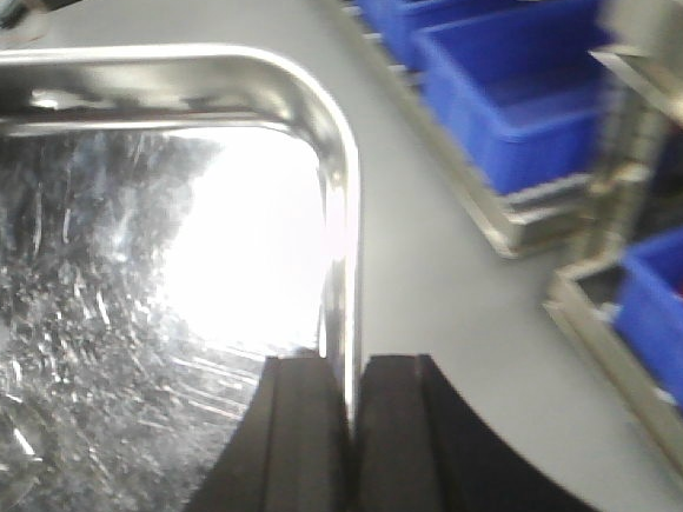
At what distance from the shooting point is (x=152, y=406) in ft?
0.65

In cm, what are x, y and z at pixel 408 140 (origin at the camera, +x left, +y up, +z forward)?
(-17.5, 30.4, 152.4)

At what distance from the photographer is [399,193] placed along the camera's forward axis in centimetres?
143.5

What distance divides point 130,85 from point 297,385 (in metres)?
0.17

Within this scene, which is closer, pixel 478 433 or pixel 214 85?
pixel 478 433

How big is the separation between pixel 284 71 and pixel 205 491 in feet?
0.53

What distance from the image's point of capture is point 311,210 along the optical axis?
0.22m

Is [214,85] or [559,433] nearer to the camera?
[214,85]

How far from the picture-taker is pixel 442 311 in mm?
1253

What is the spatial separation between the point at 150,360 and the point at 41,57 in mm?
113

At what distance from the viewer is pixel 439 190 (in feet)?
4.66

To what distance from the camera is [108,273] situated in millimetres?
214

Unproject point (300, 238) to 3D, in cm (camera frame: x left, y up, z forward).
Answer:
(1.5, 0.6, 21.2)

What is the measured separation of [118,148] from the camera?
0.23 m

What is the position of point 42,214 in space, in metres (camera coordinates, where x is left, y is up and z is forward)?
(0.116, 0.016, 0.228)

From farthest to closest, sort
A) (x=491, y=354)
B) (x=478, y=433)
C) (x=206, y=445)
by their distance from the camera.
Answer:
(x=491, y=354) > (x=206, y=445) > (x=478, y=433)

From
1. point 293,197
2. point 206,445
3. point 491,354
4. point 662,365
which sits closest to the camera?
point 206,445

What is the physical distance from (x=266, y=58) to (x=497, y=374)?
106.4cm

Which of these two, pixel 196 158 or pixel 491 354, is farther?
pixel 491 354

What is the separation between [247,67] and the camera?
0.21 metres

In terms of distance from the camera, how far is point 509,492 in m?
0.08

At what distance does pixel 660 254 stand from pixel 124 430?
36.46 inches
